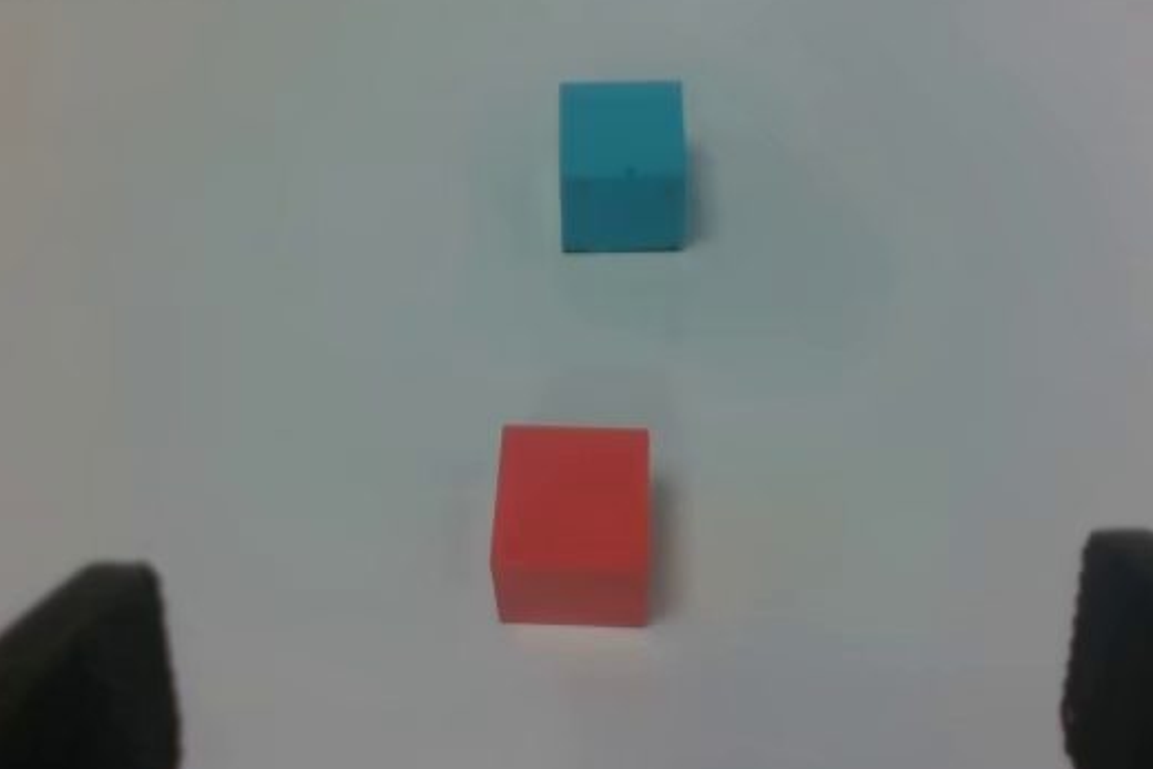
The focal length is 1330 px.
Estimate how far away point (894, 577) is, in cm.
34.9
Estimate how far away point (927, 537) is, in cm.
35.5
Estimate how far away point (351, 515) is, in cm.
36.4
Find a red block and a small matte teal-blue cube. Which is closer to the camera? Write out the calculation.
Red block: at (570, 546), depth: about 32.1 cm
Small matte teal-blue cube: at (619, 127), depth: about 40.3 cm
Compare the depths: 32.1 < 40.3
Answer: red block
